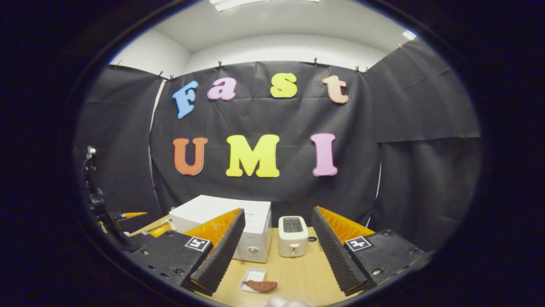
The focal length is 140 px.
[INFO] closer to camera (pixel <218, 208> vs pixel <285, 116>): Pixel <218, 208>
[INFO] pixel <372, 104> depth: 79.1 cm
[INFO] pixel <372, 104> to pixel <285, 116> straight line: 72.0 cm
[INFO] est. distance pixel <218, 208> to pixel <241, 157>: 44.3 cm
